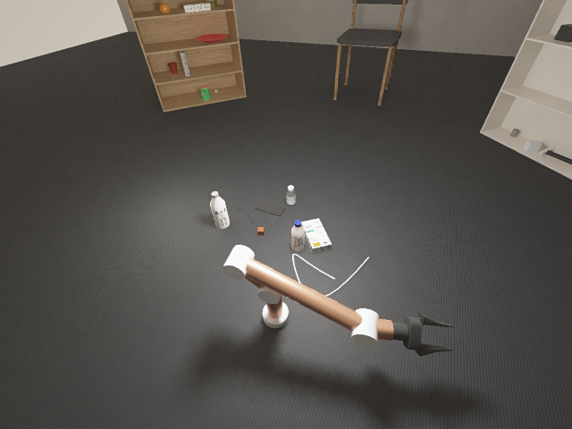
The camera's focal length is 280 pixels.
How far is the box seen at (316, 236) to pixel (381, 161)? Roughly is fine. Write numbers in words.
seventy-eight centimetres

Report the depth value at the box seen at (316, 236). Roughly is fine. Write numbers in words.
one hundred twenty-five centimetres

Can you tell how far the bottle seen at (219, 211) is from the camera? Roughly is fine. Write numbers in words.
one hundred twenty-seven centimetres

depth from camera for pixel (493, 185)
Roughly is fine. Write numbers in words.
one hundred fifty-two centimetres

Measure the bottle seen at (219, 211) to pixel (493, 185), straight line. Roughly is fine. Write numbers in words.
one hundred forty-six centimetres

